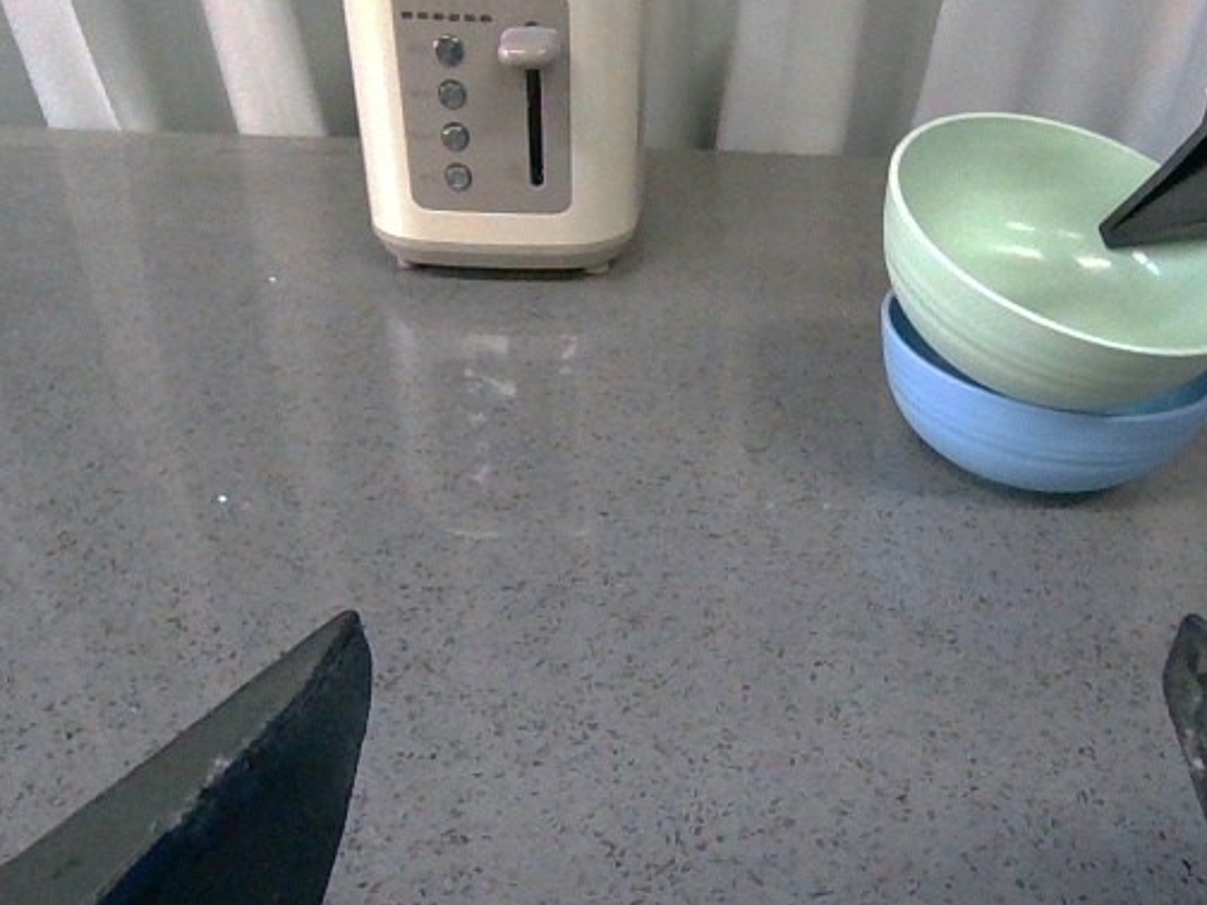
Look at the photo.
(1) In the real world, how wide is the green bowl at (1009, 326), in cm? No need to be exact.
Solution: 14 cm.
